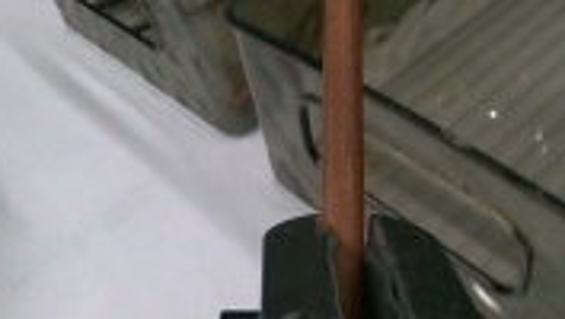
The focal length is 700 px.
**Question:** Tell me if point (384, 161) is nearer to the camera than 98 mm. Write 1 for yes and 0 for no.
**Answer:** 0

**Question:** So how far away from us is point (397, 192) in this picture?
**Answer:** 204 mm

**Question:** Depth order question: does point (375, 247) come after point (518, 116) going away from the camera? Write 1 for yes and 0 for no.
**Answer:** 0

